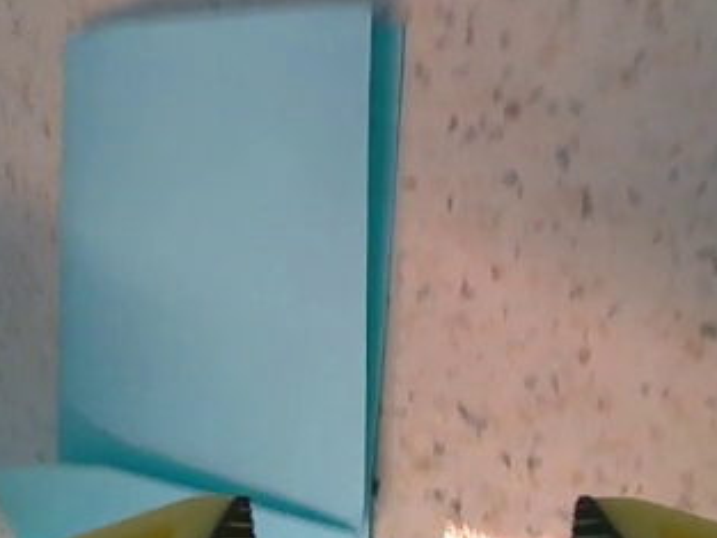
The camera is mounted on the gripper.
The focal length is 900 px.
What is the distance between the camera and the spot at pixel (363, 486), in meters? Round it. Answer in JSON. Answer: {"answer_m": 0.18}
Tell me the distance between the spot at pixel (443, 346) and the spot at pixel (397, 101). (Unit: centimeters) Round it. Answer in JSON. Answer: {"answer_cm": 5}
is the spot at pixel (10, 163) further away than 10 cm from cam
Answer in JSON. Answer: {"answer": true}
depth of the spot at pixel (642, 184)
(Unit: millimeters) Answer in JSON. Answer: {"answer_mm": 139}
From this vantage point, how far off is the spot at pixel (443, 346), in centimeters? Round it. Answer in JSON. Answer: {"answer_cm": 16}
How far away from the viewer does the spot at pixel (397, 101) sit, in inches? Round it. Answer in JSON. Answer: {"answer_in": 7}
